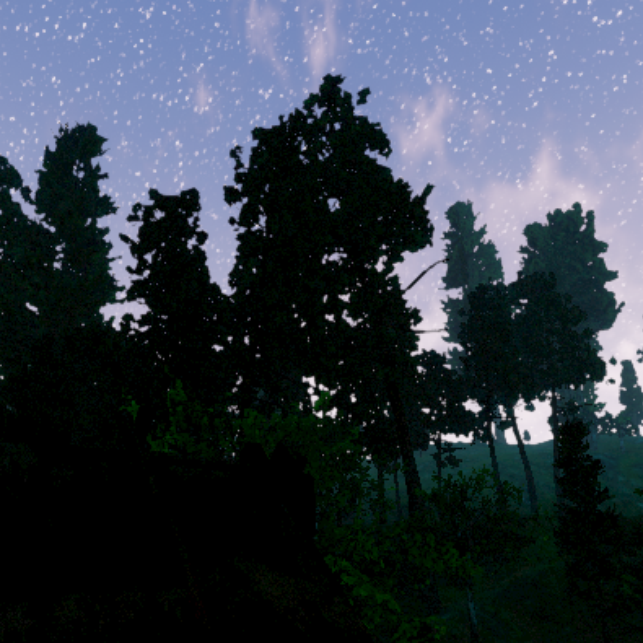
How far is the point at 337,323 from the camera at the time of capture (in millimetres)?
57333

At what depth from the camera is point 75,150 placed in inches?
3137

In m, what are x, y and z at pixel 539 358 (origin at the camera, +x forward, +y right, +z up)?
(78.36, 30.29, -5.84)

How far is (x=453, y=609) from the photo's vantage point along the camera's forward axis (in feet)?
130

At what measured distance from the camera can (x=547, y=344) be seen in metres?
76.5

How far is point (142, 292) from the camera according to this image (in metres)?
44.1

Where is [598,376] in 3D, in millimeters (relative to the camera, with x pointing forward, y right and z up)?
(73845, 35962, -7870)

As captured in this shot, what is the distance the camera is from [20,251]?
6507 centimetres

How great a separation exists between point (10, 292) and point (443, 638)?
6250 centimetres

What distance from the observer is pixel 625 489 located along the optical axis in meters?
81.1

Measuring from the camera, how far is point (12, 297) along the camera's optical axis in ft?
209

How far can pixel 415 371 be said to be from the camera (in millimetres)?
44595

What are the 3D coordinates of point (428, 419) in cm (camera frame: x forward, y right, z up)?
(6968, 1384, -1309)
